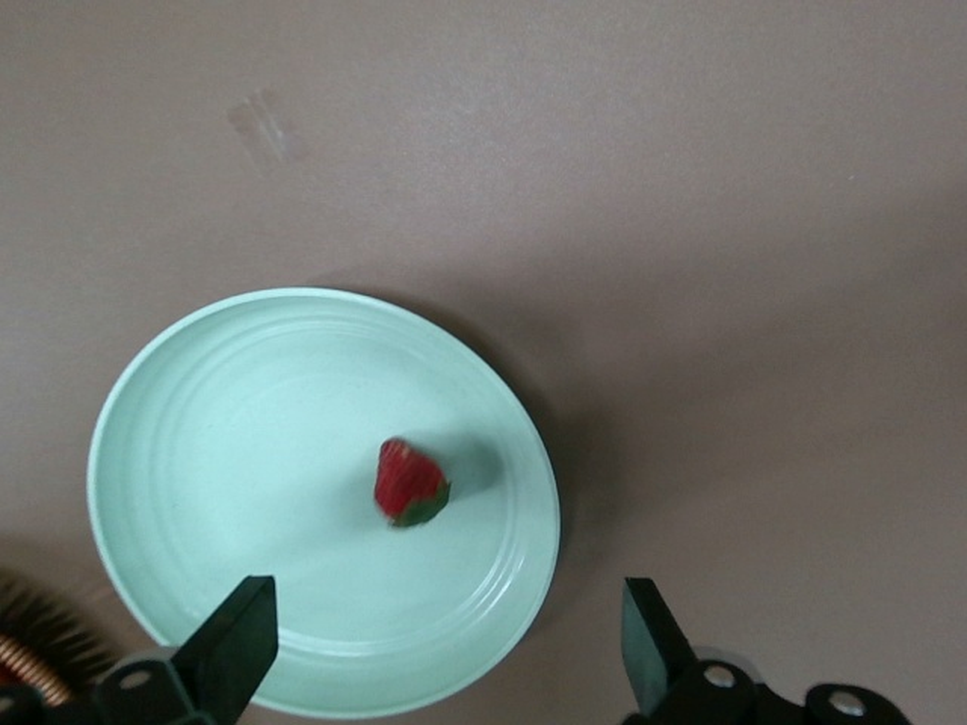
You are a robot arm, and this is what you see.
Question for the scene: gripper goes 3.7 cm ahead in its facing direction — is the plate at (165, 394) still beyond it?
yep
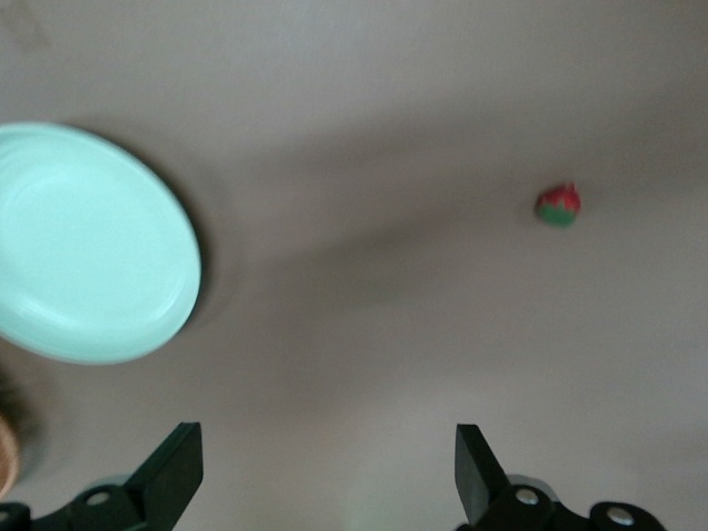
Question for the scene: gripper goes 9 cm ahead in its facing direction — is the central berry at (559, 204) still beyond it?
yep
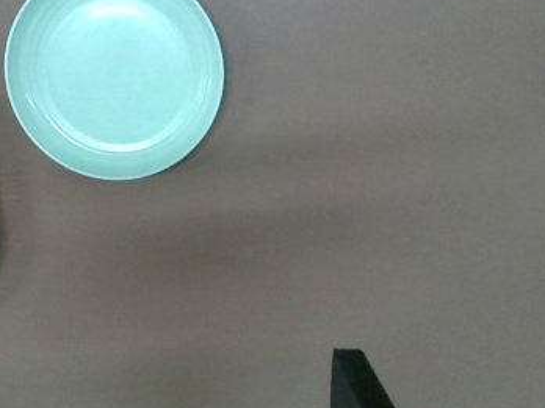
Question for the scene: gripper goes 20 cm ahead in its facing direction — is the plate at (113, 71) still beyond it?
yep
